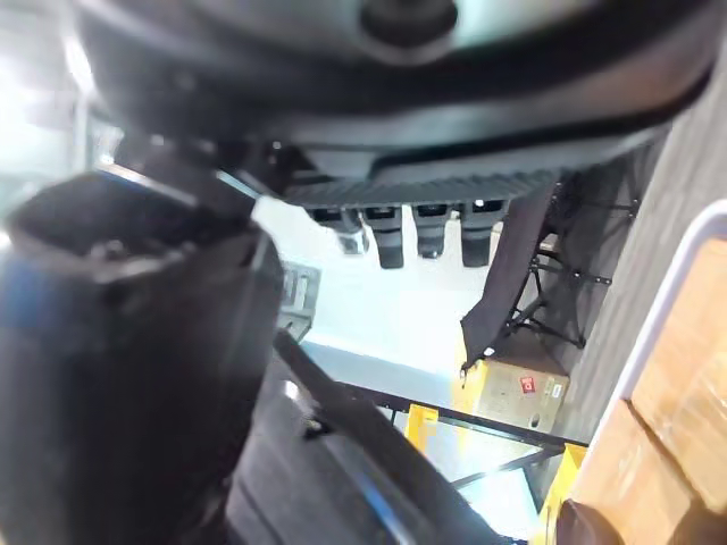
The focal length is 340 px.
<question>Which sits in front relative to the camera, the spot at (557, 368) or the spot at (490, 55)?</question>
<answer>The spot at (490, 55)</answer>
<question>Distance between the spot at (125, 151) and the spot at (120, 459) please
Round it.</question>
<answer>4 cm</answer>
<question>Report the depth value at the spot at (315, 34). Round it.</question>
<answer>4 cm</answer>
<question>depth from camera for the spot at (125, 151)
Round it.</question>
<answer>5 cm</answer>
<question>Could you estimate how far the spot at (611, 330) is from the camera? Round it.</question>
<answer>134 cm</answer>
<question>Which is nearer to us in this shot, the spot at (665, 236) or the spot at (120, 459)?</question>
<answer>The spot at (120, 459)</answer>
